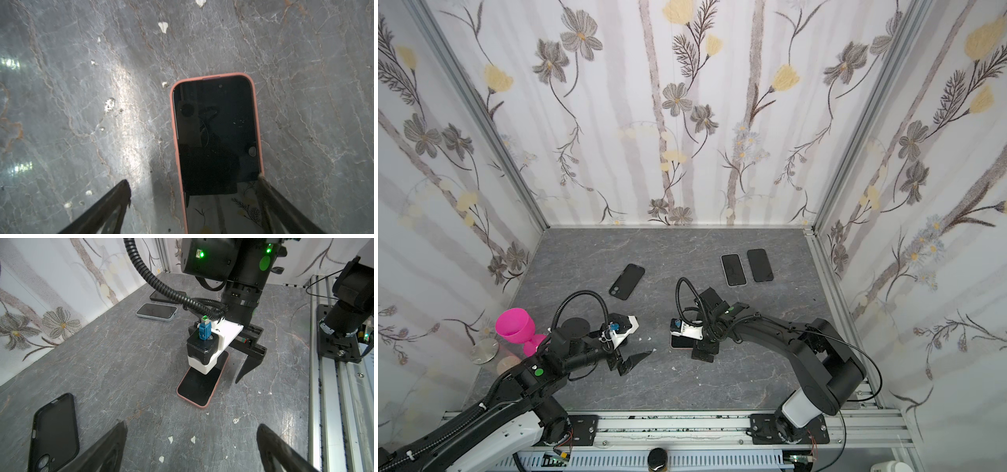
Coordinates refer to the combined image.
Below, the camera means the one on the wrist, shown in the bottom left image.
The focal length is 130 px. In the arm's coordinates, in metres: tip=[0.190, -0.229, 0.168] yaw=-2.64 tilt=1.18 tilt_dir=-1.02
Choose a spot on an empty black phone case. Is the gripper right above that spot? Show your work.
Empty black phone case: pixel (54, 430)
Going straight down, the gripper lands at: (202, 454)
Offset right in the picture ~ -0.301 m
Offset up in the picture ~ 0.045 m
Picture right, in the arm's axes = (cos(yaw), sin(yaw)) = (cos(-2.64), sin(-2.64)) = (-0.877, -0.481)
Picture up, in the arm's axes = (-sin(yaw), cos(yaw)) = (0.481, -0.877)
Move = offset right * picture right + offset up * picture up = -0.301 * (-0.877, -0.481) + 0.045 * (0.481, -0.877) = (0.286, 0.105) m
Target = tip + move = (0.190, -0.229) + (0.286, 0.105) = (0.476, -0.124) m
Distance to move = sqrt(0.286**2 + 0.105**2) = 0.305 m
Lined up (within 0.02 m)? 0.305 >= 0.02, so no
